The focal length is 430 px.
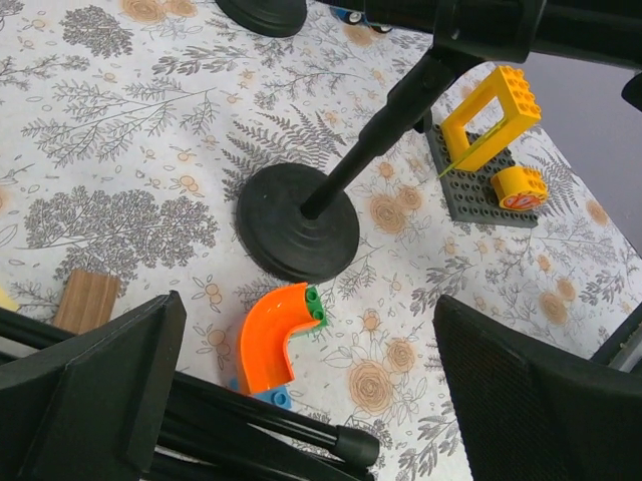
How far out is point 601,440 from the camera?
6.3cm

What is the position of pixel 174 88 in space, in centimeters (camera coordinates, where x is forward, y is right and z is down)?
(39.1, -13.4, -13.9)

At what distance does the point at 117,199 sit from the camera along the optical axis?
321 millimetres

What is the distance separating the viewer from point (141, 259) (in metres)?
0.309

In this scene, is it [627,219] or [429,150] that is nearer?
[429,150]

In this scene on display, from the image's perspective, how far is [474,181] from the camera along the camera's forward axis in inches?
19.80

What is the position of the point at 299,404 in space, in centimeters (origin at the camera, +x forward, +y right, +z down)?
(31.1, -1.6, 11.9)

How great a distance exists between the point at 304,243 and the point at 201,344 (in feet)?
0.374

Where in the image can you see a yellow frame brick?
(487, 114)

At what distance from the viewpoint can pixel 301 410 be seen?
1.017 feet

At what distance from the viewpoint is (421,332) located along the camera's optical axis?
1.272ft

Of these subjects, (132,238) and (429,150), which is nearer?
(132,238)

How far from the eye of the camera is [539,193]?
0.480 metres

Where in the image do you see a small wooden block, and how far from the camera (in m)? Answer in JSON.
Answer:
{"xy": [85, 302], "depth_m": 0.267}

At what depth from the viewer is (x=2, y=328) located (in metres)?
0.202

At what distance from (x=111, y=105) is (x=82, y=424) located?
33.6 cm

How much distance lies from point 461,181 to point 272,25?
0.274m

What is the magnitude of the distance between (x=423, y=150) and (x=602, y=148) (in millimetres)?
348

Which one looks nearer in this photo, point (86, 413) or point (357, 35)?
point (86, 413)
